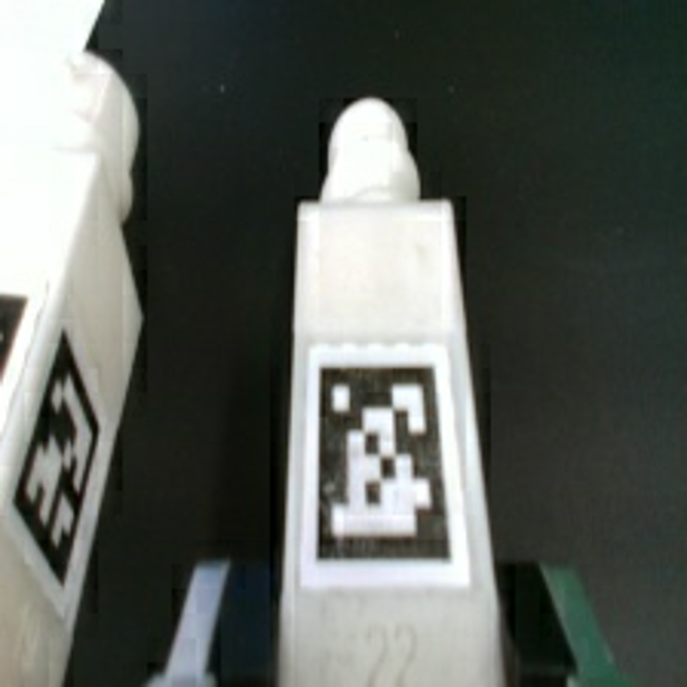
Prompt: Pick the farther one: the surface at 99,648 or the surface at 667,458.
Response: surface at 667,458

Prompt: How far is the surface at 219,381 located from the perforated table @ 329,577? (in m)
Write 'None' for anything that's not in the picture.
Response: None

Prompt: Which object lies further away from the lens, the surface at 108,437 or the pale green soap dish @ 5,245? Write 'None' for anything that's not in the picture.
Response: None

